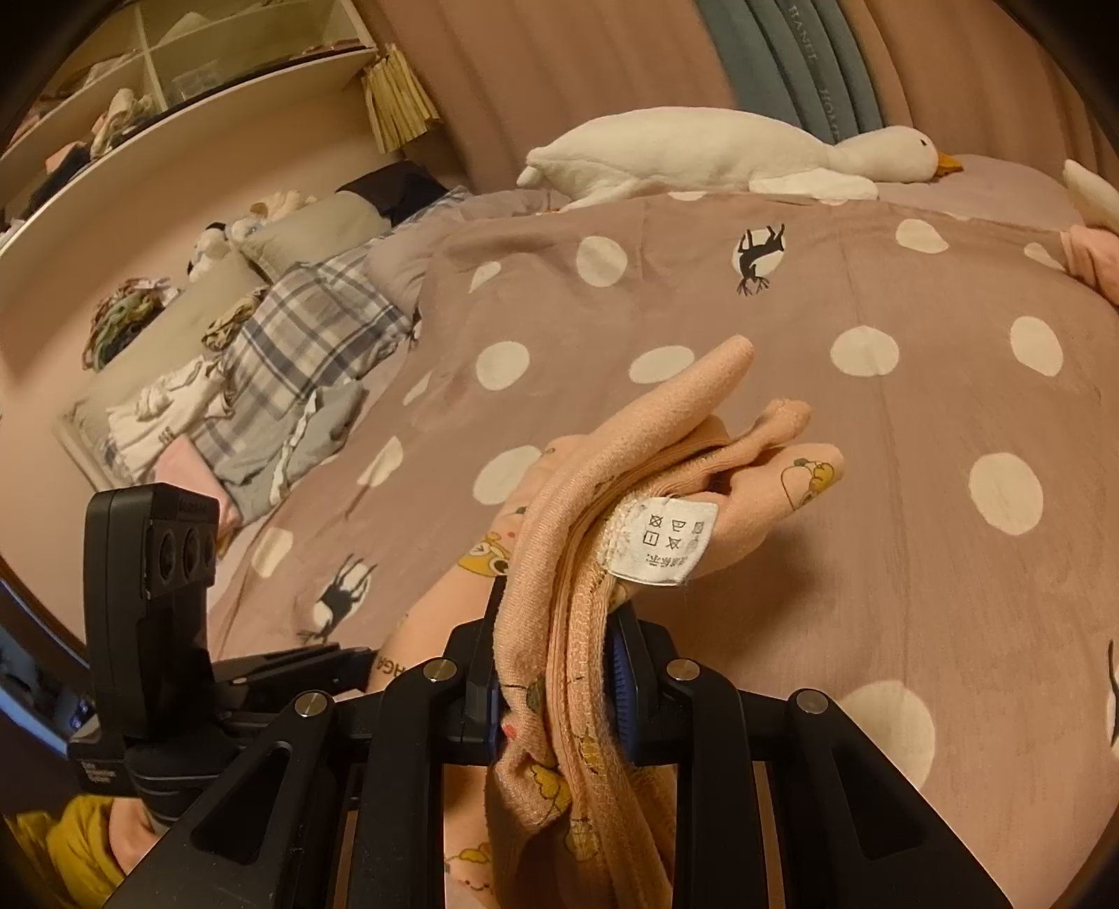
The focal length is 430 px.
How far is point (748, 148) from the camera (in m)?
0.440
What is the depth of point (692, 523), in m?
0.098
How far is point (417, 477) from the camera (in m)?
0.429
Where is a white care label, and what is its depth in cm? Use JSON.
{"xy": [654, 541], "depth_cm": 9.8}
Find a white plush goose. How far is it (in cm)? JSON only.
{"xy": [608, 159], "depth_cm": 49.5}
